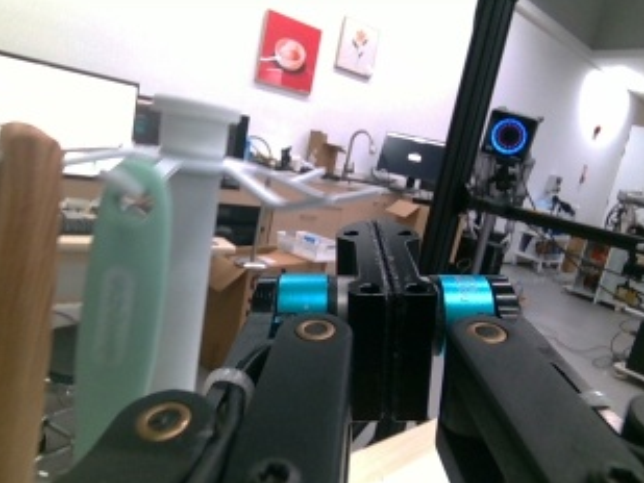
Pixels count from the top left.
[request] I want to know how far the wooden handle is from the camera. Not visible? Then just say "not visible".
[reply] approx. 0.10m
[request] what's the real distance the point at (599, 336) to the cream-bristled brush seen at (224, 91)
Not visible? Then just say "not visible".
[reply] not visible
